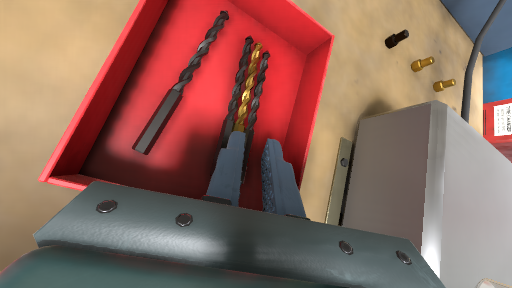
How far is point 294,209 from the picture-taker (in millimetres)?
89

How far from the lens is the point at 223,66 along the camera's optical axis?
0.554 feet

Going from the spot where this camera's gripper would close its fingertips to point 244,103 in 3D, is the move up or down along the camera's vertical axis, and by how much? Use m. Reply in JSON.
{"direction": "up", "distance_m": 0.036}

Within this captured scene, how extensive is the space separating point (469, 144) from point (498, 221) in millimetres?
86

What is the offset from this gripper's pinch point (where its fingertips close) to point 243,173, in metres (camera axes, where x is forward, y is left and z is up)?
(0.005, 0.008, -0.022)

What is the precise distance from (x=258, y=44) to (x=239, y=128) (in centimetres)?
8.2

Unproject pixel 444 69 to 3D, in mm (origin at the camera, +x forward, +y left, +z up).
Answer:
(372, -358, 141)

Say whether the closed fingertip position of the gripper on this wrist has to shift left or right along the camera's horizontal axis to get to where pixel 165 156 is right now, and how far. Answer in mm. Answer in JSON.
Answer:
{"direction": "left", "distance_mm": 63}

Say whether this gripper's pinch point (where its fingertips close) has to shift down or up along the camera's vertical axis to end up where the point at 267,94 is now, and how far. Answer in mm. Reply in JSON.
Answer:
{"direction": "up", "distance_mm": 49}

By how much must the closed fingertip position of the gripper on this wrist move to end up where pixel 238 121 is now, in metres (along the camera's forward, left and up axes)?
(0.009, 0.013, 0.020)

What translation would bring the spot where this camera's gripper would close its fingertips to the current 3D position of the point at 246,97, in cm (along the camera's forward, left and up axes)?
(1.5, 0.6, 4.2)

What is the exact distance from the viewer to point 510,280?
0.190 meters

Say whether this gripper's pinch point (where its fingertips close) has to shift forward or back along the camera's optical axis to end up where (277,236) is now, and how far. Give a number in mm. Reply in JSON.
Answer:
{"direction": "back", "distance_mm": 94}

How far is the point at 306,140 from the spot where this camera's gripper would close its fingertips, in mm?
43

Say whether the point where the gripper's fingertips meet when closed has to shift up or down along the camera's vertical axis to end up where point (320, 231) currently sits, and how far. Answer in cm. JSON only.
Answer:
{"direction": "down", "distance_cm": 2.7}

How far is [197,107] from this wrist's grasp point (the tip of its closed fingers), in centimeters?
5.4

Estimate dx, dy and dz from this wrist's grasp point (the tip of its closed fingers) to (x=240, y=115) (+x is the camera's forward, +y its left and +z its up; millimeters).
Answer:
(12, 11, 26)

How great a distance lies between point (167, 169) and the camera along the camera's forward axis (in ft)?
0.463

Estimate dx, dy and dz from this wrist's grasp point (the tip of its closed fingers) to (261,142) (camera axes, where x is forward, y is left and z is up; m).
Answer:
(0.025, -0.007, 0.003)

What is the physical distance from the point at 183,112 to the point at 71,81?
2.72 inches
